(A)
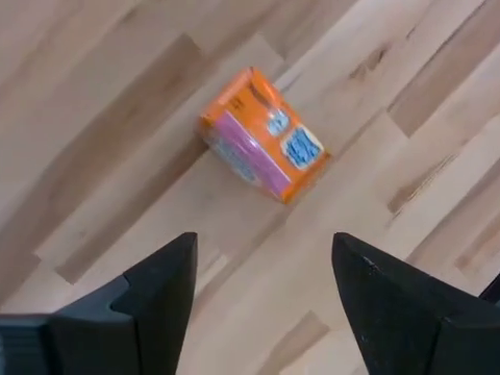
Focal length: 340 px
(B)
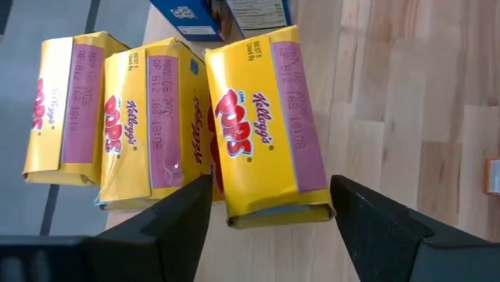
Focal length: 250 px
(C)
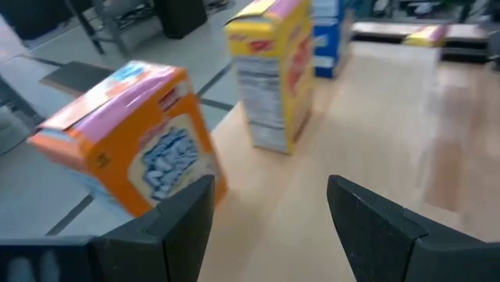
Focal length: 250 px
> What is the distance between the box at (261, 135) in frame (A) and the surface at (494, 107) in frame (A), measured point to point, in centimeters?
roughly 30.7 cm
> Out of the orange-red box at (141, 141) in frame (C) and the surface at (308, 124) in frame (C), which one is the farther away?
Looks like the surface at (308, 124) in frame (C).
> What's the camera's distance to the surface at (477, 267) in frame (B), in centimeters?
Roughly 4.5 cm from the viewpoint.
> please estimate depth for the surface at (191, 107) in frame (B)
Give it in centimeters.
The camera is 11.2 cm from the surface at (191, 107) in frame (B).
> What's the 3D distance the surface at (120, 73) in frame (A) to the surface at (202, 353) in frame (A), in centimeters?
Around 27.3 cm.
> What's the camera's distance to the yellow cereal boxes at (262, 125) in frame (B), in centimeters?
About 9.8 cm from the camera.
